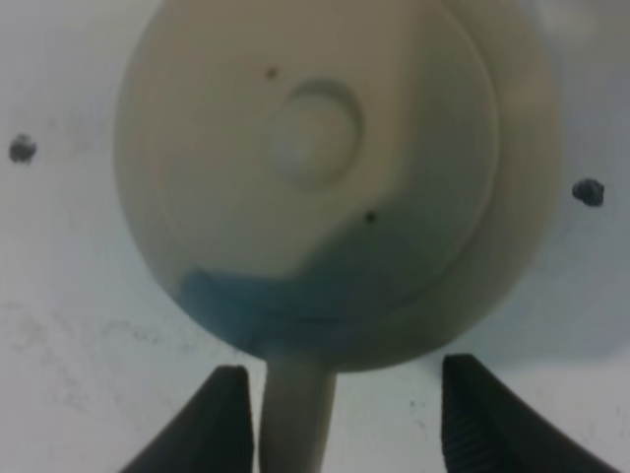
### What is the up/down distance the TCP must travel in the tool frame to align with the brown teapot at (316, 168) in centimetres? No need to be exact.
up by 3

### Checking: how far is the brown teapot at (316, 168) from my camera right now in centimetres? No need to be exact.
16

